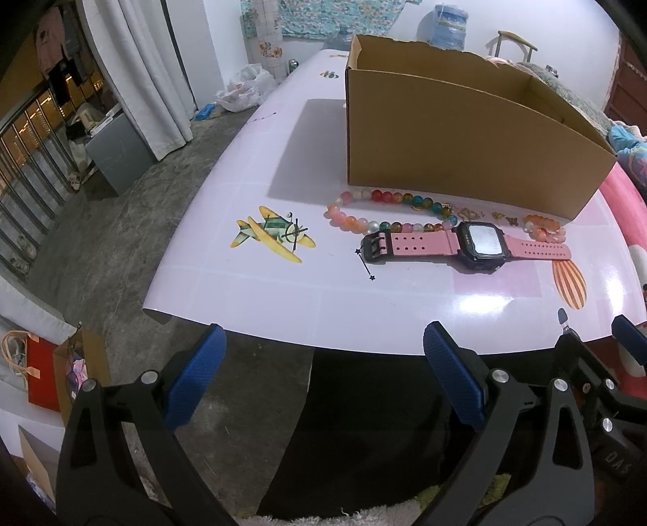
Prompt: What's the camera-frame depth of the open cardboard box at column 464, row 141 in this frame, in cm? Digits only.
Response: 15.8

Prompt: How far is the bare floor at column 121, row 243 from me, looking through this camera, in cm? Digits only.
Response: 83.5

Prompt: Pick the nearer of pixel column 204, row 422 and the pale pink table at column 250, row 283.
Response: pale pink table at column 250, row 283

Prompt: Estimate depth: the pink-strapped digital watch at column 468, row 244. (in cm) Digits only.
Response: 17.0

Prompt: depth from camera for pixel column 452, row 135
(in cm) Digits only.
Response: 15.6

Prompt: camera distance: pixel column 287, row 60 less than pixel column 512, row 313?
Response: No.

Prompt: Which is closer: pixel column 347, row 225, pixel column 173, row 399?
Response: pixel column 173, row 399

